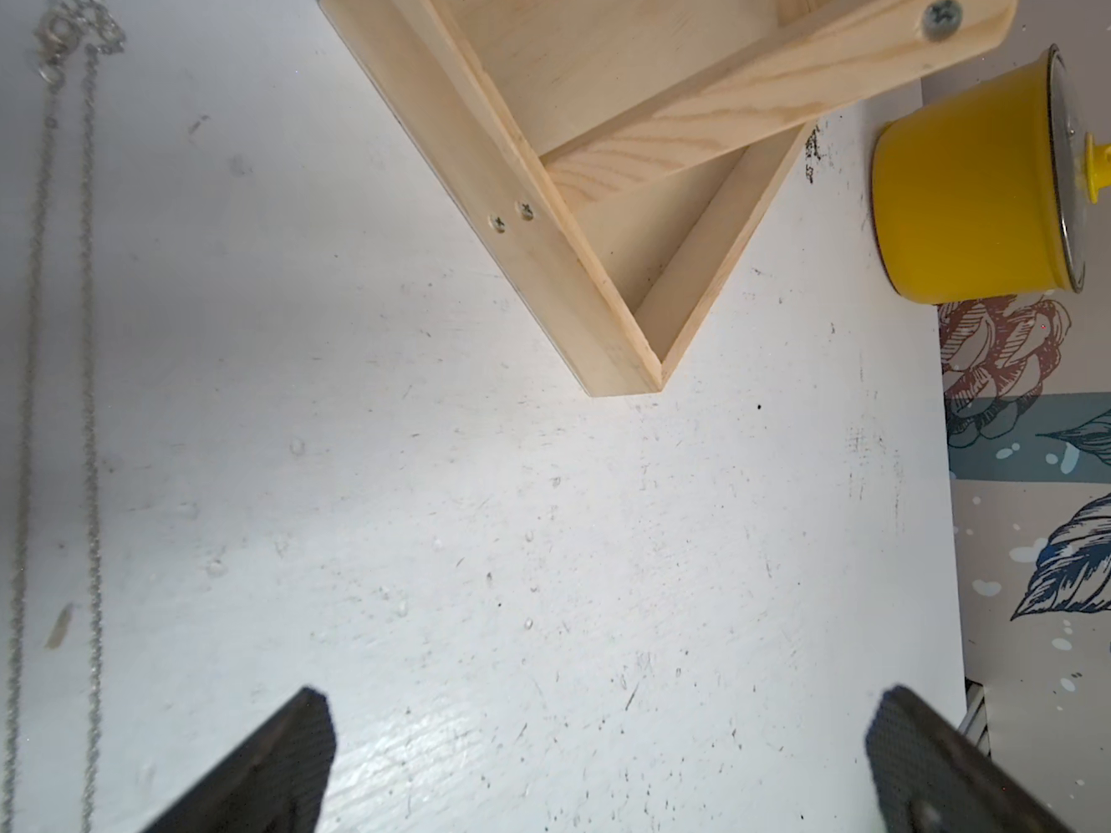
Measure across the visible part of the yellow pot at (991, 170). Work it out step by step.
True size ~ 15.5 cm
Edges: (955, 94), (1047, 289)
Apparent size = sqrt((1047 - 955)**2 + (289 - 94)**2) = 216 px
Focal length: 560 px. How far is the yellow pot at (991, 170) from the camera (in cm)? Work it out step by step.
Distance from the camera = focal length * true size / apparent size = 560 * 15.5 / 216 = 40.2 cm
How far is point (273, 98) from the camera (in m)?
0.154
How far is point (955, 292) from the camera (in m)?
0.471
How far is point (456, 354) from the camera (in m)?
0.189
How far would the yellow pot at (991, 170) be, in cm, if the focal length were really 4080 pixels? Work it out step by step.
Distance from the camera = focal length * true size / apparent size = 4080 * 15.5 / 216 = 292.8 cm
